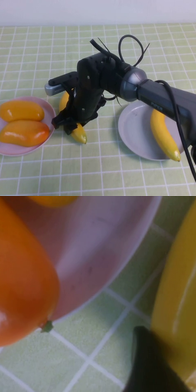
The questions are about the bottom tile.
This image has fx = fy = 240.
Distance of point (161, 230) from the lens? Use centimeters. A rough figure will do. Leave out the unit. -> 13
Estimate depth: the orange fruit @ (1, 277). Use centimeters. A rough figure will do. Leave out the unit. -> 9
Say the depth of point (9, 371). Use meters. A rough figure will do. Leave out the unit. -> 0.15
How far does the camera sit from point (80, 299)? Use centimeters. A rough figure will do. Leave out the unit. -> 13
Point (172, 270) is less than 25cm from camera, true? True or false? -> true
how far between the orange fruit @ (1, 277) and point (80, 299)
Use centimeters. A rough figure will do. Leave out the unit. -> 5
